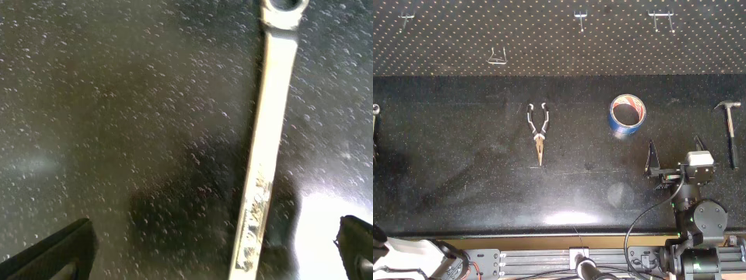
Q: how far away is the wrench at x=267, y=156 from the camera in this shot
(Unit: inches)
A: approx. 5 inches
Q: Is the wrench at x=267, y=156 leftward or rightward of the gripper?
A: right
